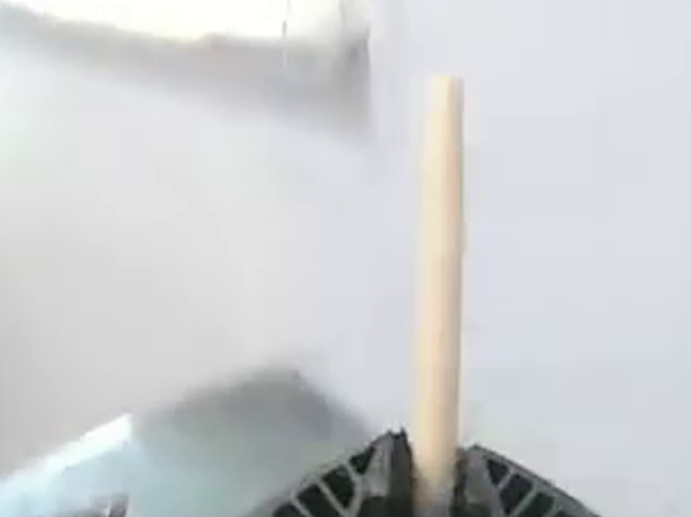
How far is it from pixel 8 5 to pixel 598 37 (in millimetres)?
739

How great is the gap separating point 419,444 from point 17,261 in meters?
1.20

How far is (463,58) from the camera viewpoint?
62.6cm

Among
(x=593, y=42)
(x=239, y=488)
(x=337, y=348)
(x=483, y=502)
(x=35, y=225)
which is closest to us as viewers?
(x=483, y=502)

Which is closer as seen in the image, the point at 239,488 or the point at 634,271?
the point at 634,271

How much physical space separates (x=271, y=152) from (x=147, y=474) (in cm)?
25.7

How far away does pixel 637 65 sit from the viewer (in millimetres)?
526

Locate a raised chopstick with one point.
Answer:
[440,236]

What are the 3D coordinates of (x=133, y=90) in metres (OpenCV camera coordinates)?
(-0.184, -0.149, 0.955)

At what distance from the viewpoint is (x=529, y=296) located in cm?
63.8

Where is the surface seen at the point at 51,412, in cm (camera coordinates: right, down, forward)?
(-35.0, 18.7, 132.2)

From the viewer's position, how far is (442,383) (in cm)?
13.2

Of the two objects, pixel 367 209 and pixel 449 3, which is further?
pixel 367 209

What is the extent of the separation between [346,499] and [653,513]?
0.53m

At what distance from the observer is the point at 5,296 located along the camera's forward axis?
1334mm

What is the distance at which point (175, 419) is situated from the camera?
78.5 centimetres

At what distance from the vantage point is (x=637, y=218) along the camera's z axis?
554mm

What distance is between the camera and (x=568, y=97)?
57.0 cm
